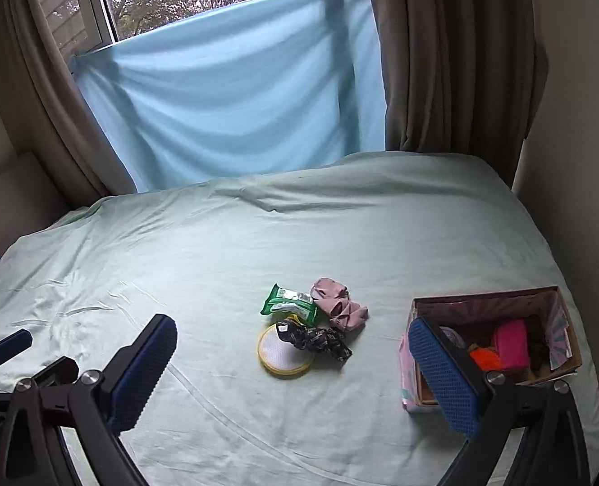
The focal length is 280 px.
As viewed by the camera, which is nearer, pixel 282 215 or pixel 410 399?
pixel 410 399

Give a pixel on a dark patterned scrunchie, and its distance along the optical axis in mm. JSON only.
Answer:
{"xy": [320, 340], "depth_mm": 413}

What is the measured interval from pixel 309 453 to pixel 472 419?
0.367 meters

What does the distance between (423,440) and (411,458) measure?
33 millimetres

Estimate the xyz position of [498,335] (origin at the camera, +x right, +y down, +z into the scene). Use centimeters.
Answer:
(33.0, 15.4, 35.0)

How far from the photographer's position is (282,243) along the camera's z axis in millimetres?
633

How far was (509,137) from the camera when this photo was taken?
26.97 inches

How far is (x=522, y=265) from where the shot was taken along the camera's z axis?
1.487 feet

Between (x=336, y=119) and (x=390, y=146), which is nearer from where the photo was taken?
(x=390, y=146)

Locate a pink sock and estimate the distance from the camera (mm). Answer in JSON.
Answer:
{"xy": [338, 303], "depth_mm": 460}

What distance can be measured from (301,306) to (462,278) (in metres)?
0.321

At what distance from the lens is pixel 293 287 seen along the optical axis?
0.540m

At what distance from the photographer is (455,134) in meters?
0.745

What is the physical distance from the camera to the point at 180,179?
1.104m

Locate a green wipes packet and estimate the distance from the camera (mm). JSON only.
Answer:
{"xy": [290, 301], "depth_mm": 479}

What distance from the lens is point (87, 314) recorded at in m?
0.557

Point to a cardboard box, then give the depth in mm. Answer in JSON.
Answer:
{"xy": [488, 299], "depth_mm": 353}

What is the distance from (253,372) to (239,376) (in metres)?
0.027

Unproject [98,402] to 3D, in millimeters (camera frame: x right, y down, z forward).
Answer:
(-61, 49, 57)

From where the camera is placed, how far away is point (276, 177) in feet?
2.483

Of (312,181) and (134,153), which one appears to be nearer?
(312,181)
